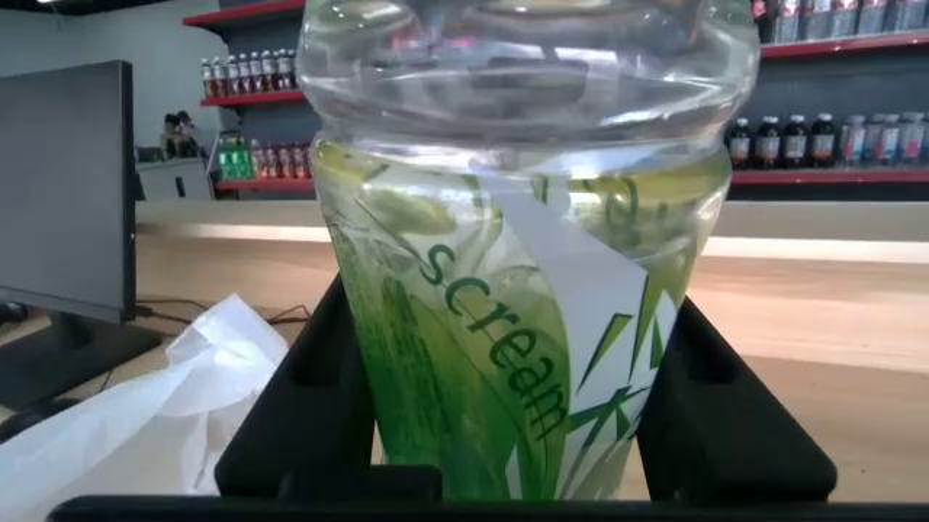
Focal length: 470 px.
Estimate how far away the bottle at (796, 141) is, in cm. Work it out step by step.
Real size ≈ 18.3 cm
Opposite edges: (796, 115), (796, 167)
Size in the image = 167 − 115 = 52 px
Distance = focal length × real size / size in the image = 470 × 18.3 / 52 = 165.4 cm
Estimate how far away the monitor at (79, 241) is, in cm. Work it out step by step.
Real size ≈ 35.3 cm
Opposite edges: (79, 67), (79, 383)
Size in the image = 383 − 67 = 316 px
Distance = focal length × real size / size in the image = 470 × 35.3 / 316 = 52.5 cm
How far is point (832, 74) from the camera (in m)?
1.769
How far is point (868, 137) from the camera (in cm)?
156.3
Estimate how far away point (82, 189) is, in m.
0.504
